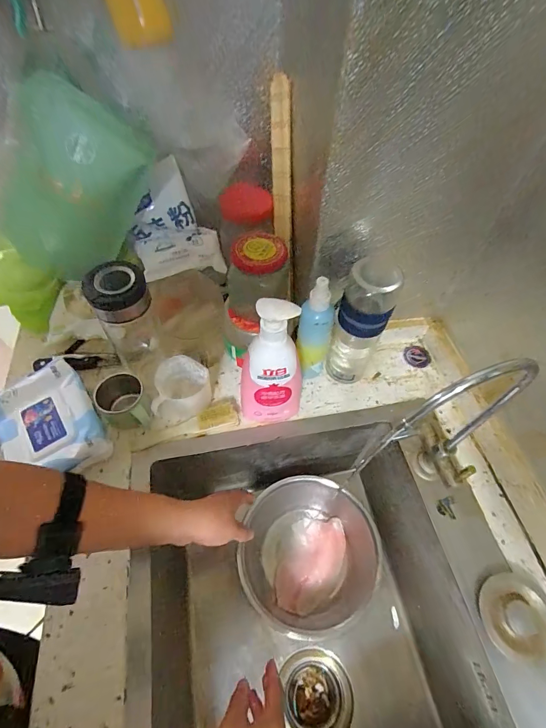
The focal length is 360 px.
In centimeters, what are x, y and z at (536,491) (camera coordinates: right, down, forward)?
(32.6, 15.8, 44.4)

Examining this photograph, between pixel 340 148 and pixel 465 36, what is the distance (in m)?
0.122

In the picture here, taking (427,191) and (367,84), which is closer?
(367,84)

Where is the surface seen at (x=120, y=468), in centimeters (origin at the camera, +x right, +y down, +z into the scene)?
(-20.8, 14.3, 48.8)

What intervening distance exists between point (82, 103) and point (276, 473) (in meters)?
0.585

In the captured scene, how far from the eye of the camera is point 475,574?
1.422 feet

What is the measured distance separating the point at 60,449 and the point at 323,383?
1.228 ft

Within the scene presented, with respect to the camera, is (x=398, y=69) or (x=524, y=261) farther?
(x=524, y=261)

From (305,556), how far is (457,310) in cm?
46.9

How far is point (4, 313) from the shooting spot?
0.671m

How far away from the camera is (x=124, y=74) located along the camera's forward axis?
418 mm

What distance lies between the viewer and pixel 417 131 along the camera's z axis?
34.8 centimetres

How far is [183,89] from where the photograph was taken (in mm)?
533

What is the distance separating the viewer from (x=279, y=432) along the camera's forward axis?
516mm

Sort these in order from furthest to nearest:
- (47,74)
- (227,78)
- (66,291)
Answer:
(66,291), (227,78), (47,74)

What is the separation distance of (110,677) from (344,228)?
1.813ft

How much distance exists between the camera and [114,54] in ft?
1.267

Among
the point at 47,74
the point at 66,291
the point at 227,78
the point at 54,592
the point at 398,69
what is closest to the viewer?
the point at 398,69

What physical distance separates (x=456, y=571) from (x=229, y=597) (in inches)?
13.85

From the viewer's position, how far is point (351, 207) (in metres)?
0.406

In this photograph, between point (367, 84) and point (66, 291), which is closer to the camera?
point (367, 84)

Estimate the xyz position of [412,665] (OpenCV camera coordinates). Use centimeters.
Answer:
(21.0, 45.3, 53.7)

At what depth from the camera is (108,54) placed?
0.390 metres
